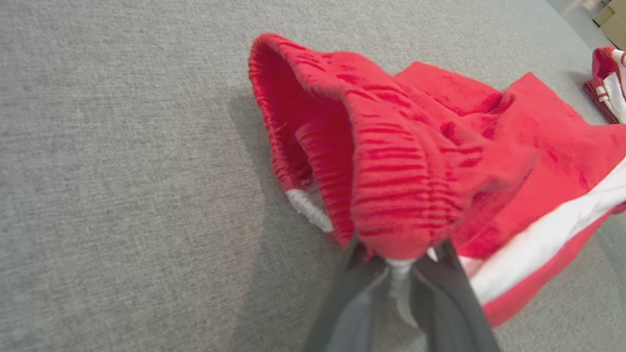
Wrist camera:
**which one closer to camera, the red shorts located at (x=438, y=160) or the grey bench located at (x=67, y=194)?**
the red shorts

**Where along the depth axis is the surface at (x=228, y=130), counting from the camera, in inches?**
7.0 inches

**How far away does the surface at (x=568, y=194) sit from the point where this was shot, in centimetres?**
19.9 centimetres

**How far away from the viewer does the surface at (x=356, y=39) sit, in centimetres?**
25.0 centimetres

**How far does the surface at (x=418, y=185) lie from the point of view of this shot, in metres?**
0.082 metres

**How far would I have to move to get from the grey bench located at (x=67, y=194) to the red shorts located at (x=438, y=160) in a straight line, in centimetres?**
11.8 centimetres

